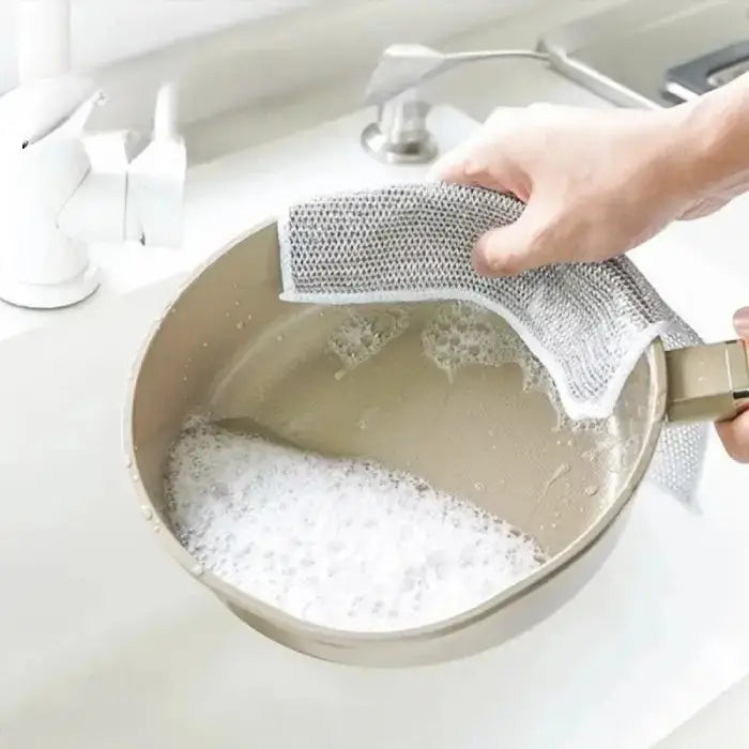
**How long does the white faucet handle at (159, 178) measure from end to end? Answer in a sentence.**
Along its longest axis, the white faucet handle at (159, 178) measures 0.069 m.

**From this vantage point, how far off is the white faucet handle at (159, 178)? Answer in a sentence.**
From where the picture was taken, the white faucet handle at (159, 178) is about 0.833 m away.

